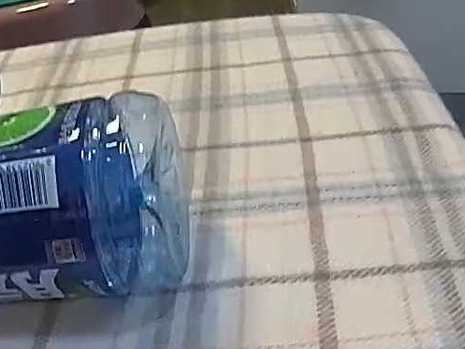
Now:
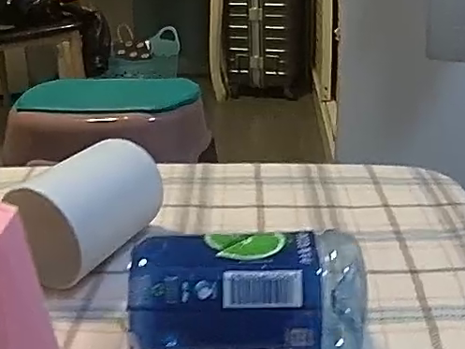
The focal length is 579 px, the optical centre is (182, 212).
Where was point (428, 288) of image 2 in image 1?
[321, 162]
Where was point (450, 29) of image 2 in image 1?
out of view
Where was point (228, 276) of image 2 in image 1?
out of view
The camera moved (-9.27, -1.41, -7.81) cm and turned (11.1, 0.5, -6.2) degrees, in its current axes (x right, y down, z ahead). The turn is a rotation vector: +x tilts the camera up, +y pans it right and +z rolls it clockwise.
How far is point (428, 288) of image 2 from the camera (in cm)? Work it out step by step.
In image 1: (321, 162)
Lens distortion: too large to triangulate
Estimated depth ≈ 33.7 cm
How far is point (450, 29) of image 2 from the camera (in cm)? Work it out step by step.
In image 1: out of view, so can't triangulate
Estimated depth ≈ 127.6 cm
